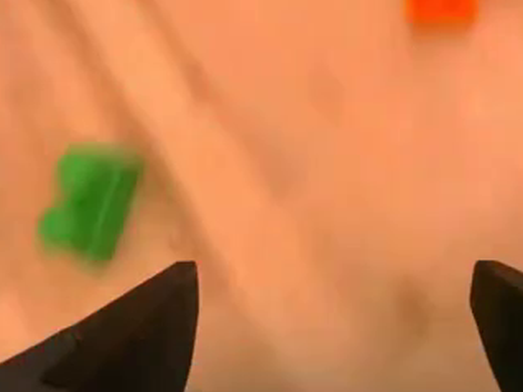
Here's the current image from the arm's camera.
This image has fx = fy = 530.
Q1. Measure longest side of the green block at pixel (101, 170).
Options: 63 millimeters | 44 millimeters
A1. 63 millimeters

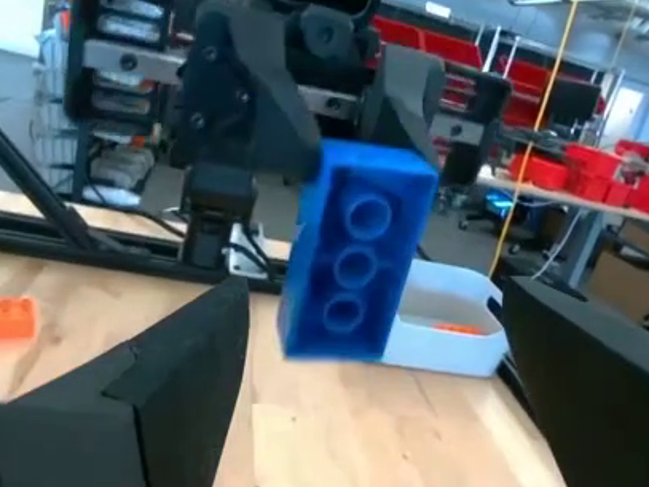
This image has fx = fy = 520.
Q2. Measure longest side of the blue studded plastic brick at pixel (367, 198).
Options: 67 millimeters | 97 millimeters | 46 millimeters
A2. 67 millimeters

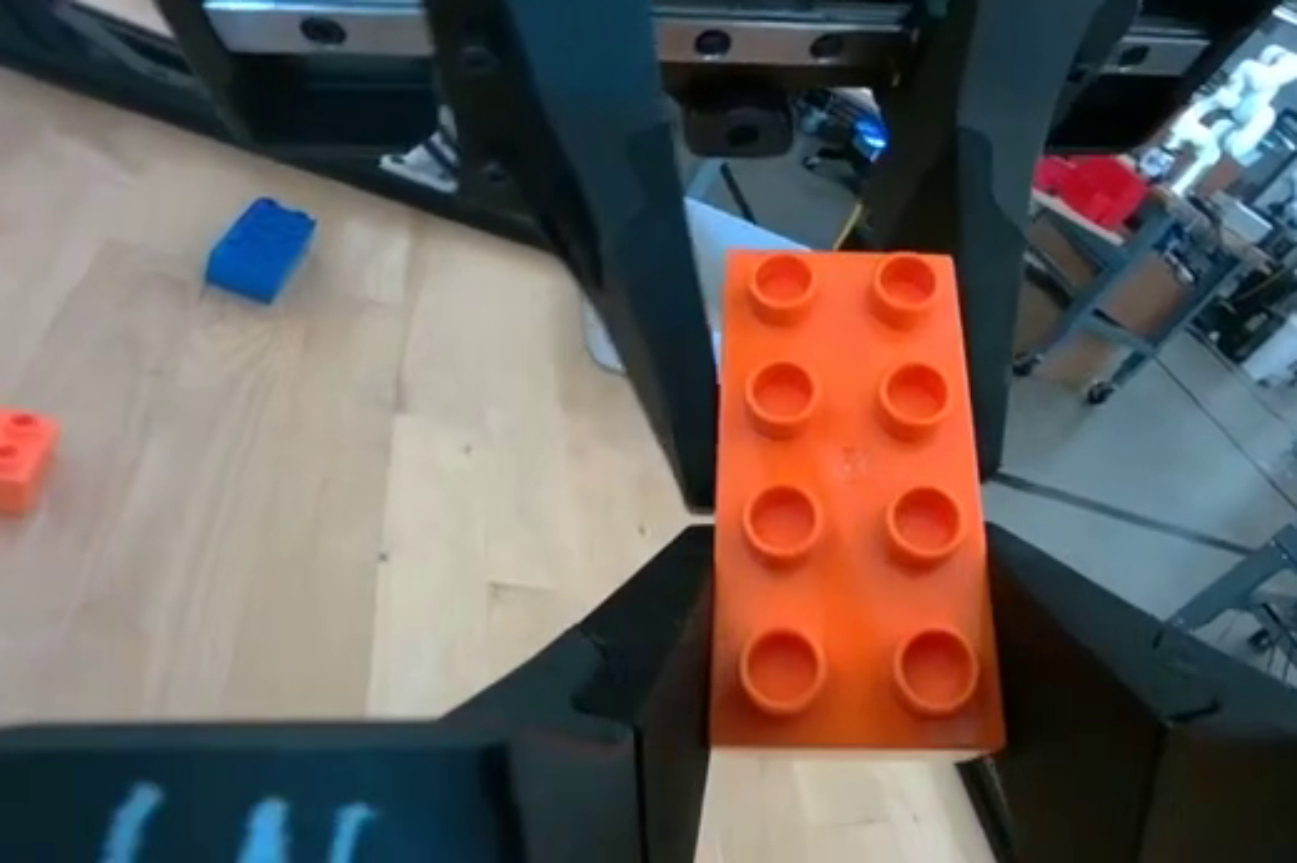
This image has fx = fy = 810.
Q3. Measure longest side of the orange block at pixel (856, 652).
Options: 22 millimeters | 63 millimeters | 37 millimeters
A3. 63 millimeters

